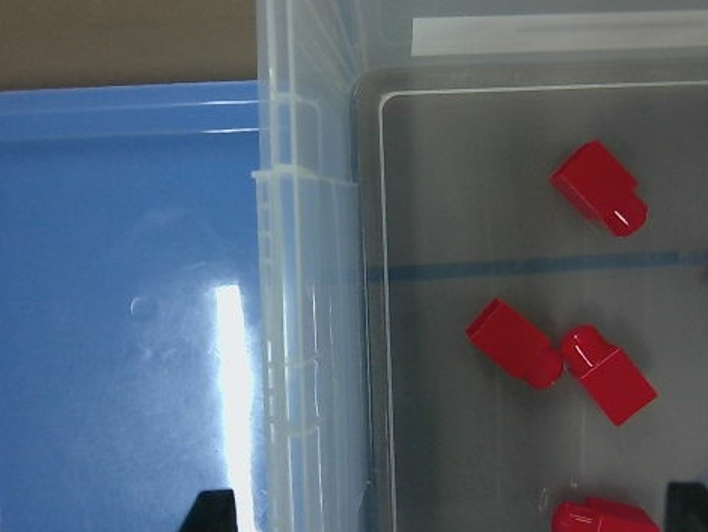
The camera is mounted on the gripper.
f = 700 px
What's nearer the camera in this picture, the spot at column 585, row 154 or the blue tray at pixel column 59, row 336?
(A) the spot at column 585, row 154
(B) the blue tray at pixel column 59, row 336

(A) the spot at column 585, row 154

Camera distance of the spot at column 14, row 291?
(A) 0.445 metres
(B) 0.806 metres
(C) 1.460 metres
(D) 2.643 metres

(A) 0.445 metres

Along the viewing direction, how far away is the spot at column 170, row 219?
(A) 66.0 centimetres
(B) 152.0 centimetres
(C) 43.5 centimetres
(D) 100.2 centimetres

(C) 43.5 centimetres

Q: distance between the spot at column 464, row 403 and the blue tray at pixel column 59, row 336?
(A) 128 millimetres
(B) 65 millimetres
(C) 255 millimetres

(C) 255 millimetres

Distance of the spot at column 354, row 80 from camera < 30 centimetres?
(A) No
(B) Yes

(A) No

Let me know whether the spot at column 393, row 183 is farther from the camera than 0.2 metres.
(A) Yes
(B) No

(A) Yes

